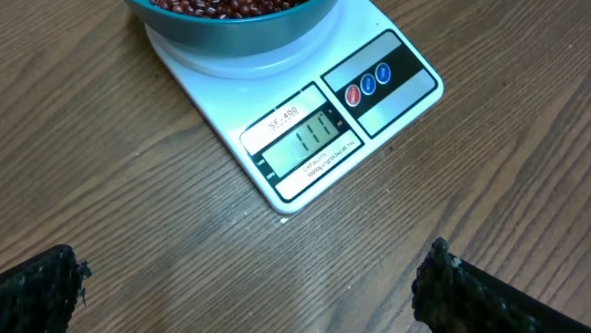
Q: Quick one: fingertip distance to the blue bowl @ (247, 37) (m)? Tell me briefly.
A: Looks like 0.127 meters.
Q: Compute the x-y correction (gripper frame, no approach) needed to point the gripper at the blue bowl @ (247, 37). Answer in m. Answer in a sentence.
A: Move 0.003 meters left and 0.037 meters up.
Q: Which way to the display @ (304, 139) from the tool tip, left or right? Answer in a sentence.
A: For the display @ (304, 139), it's right.
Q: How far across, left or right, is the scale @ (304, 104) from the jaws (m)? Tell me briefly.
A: 0.034 meters right or so.
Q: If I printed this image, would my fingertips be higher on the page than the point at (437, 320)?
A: Yes.
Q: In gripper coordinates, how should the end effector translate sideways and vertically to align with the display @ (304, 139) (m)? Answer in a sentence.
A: Move 0.033 meters right and 0.033 meters down.
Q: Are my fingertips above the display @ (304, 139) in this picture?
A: No.
